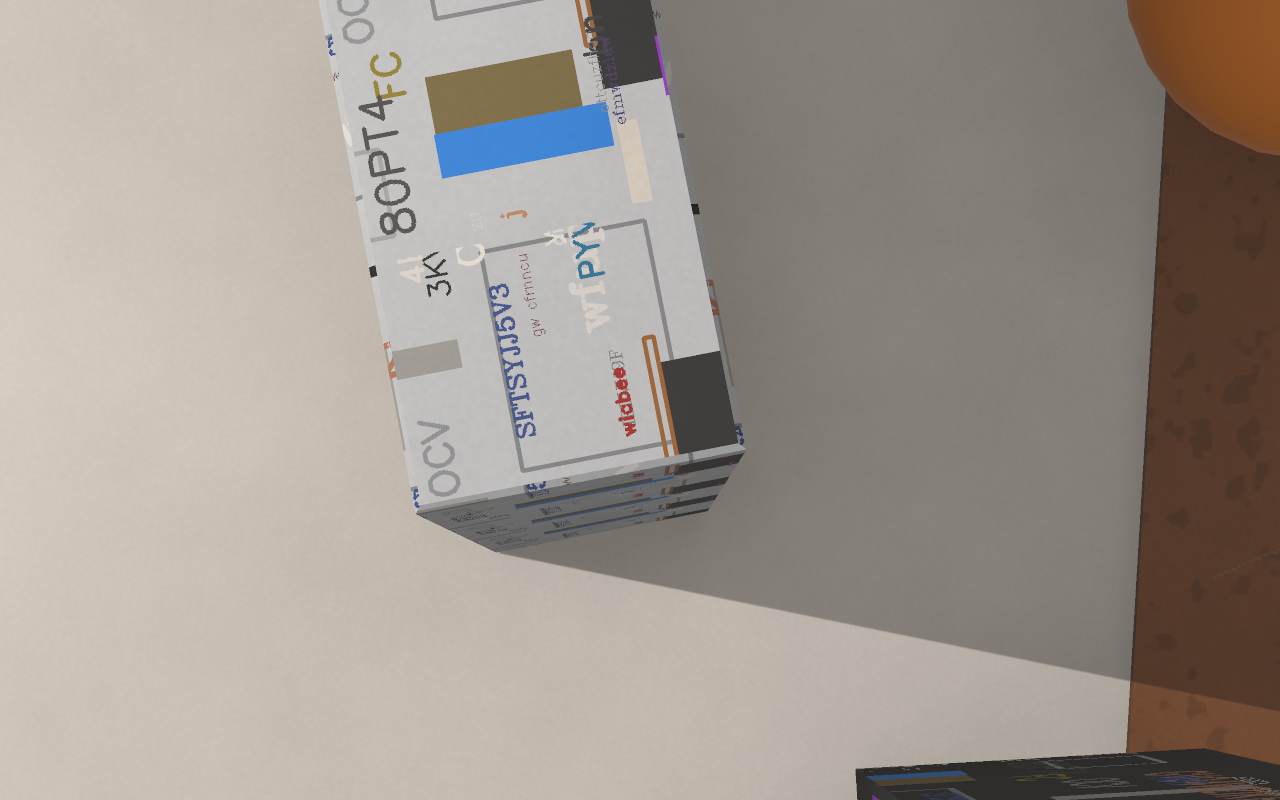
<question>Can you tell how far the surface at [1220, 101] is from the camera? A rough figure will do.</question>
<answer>44 centimetres</answer>
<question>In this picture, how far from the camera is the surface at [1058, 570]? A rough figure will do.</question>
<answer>47 centimetres</answer>
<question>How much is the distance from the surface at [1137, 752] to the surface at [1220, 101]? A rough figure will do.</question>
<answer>11 centimetres</answer>
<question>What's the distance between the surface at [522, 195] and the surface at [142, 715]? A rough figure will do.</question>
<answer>20 centimetres</answer>
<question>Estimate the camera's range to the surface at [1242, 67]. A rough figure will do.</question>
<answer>43 centimetres</answer>
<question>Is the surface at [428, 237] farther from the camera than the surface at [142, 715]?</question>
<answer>no</answer>
